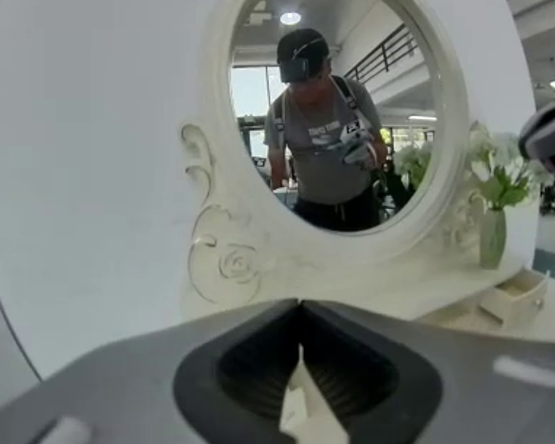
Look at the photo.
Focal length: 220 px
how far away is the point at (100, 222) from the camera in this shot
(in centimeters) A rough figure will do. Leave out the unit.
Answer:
33
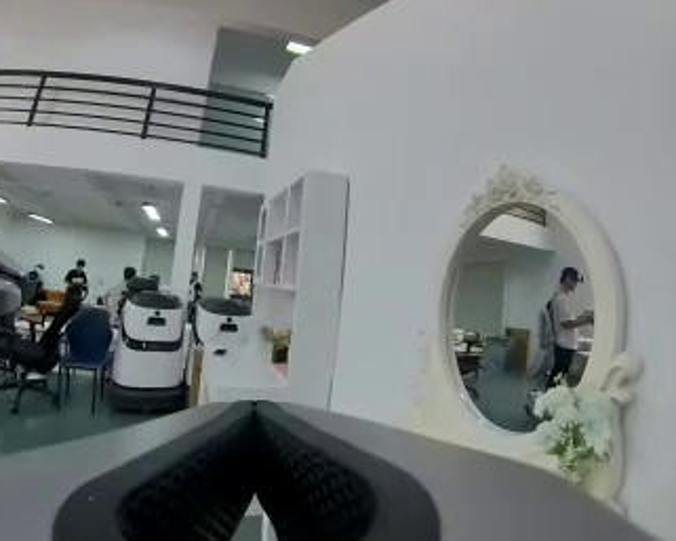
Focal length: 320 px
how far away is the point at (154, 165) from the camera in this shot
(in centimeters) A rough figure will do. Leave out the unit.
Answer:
309
